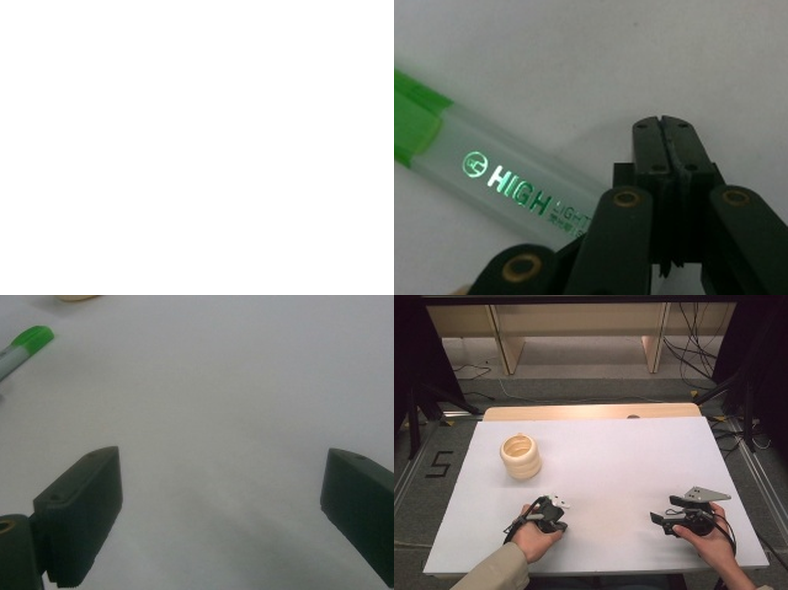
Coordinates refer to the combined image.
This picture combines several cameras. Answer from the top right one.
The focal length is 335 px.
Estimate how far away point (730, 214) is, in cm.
6.6
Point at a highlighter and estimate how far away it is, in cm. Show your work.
Position in the image: (461, 158)
Edges: (435, 181), (473, 113)
Apparent size = √((473 - 435)² + (181 - 113)²) = 78 px
Physical size ≈ 2.8 cm
Depth = focal length × physical size / apparent size = 335 × 2.8 / 78 = 12.0 cm
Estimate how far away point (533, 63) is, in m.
0.137
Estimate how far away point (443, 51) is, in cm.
13.6
